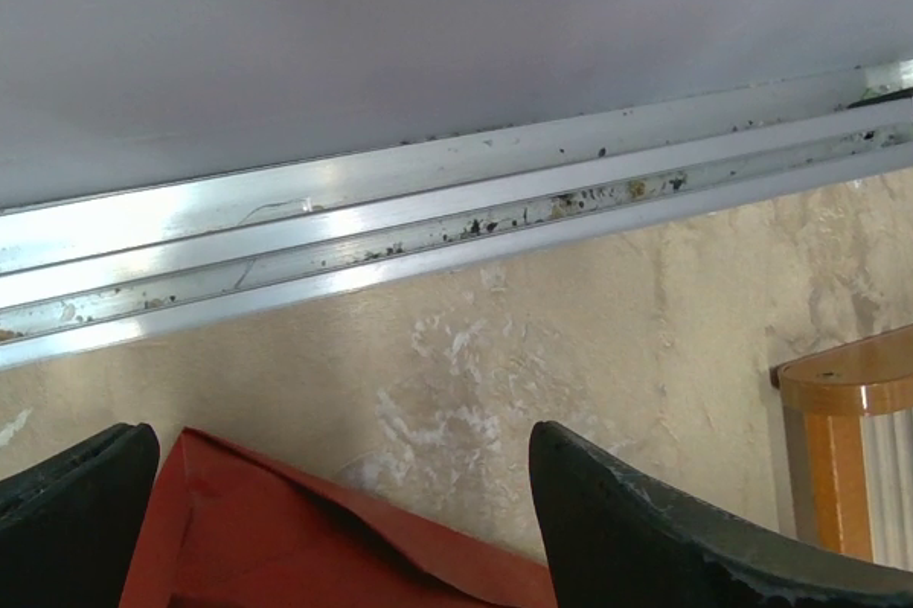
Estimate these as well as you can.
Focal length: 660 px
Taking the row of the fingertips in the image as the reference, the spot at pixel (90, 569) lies below it.
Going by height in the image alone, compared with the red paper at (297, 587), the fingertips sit higher.
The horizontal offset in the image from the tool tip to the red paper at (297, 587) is 1.4 centimeters left.
